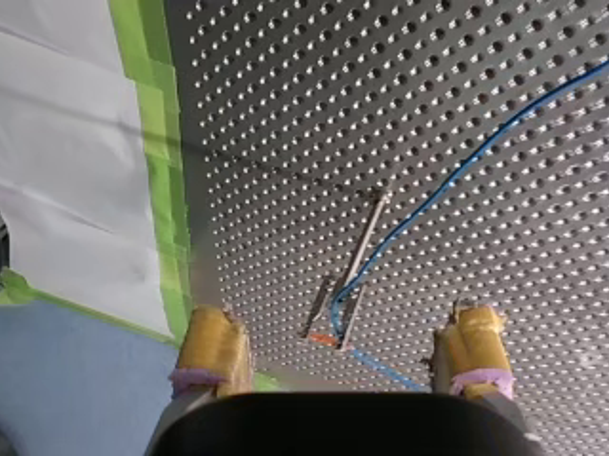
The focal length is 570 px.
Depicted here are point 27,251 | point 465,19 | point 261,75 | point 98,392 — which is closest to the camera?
point 465,19

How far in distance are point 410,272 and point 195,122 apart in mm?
239

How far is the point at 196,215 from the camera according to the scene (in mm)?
601

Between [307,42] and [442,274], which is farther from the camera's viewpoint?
[442,274]

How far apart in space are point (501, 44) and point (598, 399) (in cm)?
38.0

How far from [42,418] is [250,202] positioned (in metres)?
0.791

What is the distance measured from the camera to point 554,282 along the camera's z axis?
0.479 metres

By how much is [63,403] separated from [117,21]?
2.560 feet

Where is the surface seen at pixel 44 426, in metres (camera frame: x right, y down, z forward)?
(-0.494, 0.380, 1.117)

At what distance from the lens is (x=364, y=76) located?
0.426 meters

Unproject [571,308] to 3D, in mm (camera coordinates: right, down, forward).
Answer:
(235, 71, 492)

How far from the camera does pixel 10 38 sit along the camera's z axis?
0.536 metres

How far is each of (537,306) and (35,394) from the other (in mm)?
900

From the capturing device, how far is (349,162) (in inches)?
18.97

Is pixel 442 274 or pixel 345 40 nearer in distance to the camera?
pixel 345 40

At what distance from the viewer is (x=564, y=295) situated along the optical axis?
48.5cm

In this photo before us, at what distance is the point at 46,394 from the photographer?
3.375ft

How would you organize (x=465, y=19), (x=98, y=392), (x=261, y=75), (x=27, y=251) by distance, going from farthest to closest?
1. (x=98, y=392)
2. (x=27, y=251)
3. (x=261, y=75)
4. (x=465, y=19)

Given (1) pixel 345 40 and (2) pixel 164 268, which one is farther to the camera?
(2) pixel 164 268

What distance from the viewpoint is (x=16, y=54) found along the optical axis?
545mm

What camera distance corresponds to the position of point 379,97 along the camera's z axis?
0.432 m

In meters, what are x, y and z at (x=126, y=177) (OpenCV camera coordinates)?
(-0.182, -0.051, 0.603)

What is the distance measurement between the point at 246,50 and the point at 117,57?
127mm
